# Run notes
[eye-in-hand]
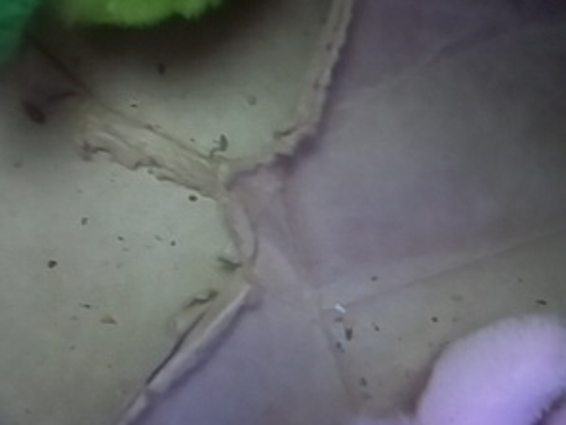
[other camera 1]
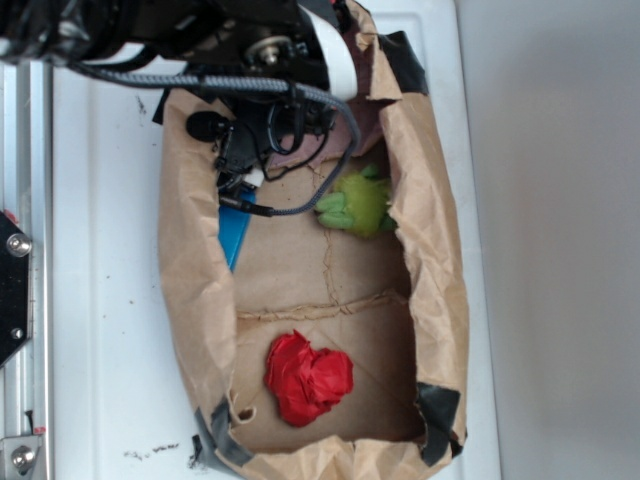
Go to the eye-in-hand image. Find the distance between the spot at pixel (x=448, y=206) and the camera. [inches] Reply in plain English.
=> About 3.5in from the camera.
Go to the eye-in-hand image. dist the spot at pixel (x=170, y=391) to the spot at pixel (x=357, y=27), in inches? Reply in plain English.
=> That's roughly 2.3in.
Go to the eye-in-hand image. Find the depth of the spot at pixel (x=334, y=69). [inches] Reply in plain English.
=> The spot at pixel (x=334, y=69) sits about 3.6in away.
